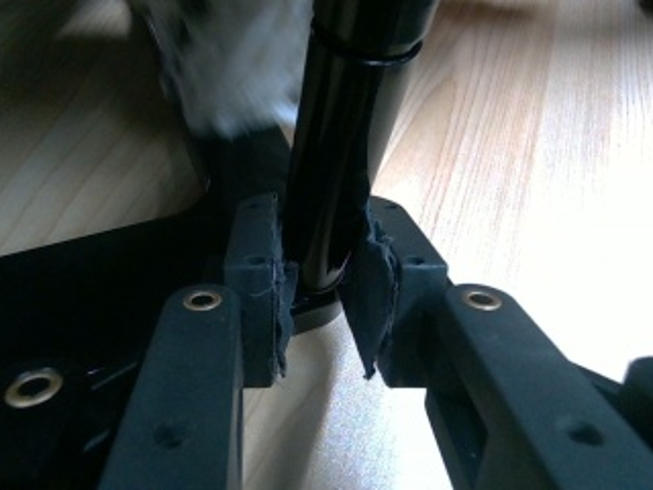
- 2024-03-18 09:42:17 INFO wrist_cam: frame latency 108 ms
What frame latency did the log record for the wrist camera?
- 108 ms
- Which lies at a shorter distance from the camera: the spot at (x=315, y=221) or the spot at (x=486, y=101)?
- the spot at (x=315, y=221)
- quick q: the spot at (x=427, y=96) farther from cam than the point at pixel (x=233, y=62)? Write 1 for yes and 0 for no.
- 1
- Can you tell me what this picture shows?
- Two dark gripper jaws with frayed pads sit on either side of a shiny black cylindrical post, with other black parts and a blurry whitish-grey shape behind, all above a light wood-grain surface.
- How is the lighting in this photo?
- It is uneven, with the right side washed out by bright light and the left side much darker.
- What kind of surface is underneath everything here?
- It is a light-coloured surface with a wood-grain pattern.
